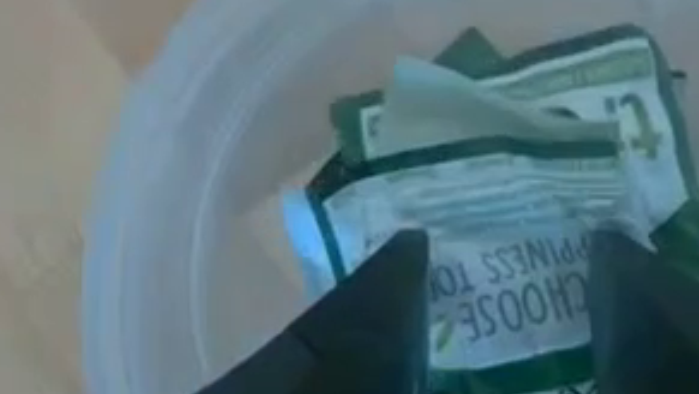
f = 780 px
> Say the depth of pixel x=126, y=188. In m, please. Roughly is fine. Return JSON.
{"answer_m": 0.15}
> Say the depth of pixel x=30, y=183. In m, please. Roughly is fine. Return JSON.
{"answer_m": 0.16}
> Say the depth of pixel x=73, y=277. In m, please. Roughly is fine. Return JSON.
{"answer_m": 0.16}
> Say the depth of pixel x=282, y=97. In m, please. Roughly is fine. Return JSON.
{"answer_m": 0.15}
